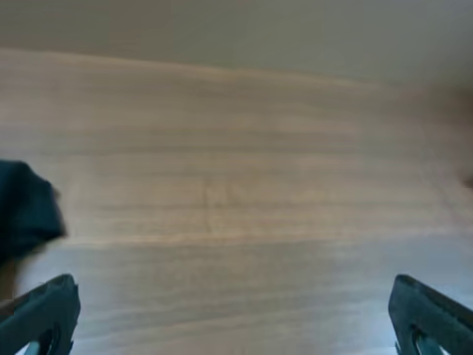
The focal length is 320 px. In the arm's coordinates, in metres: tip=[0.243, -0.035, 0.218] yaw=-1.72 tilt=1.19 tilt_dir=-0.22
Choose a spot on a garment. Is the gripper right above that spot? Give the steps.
Garment: at (3, 199)
Spot straight below the gripper: below the image
Error right in the image ~ -0.190 m
Error up in the image ~ 0.145 m
Image right, in the arm's axes = (cos(yaw), sin(yaw)) = (cos(-1.72), sin(-1.72)) = (-0.149, -0.989)
Image up, in the arm's axes = (-sin(yaw), cos(yaw)) = (0.989, -0.149)
Move = error right * image right + error up * image up = -0.190 * (-0.149, -0.989) + 0.145 * (0.989, -0.149) = (0.172, 0.166) m
New position = tip + move = (0.243, -0.035) + (0.172, 0.166) = (0.415, 0.131) m
Distance to move = sqrt(0.172**2 + 0.166**2) = 0.239 m
Lined up (within 0.02 m)? 0.239 >= 0.02, so no
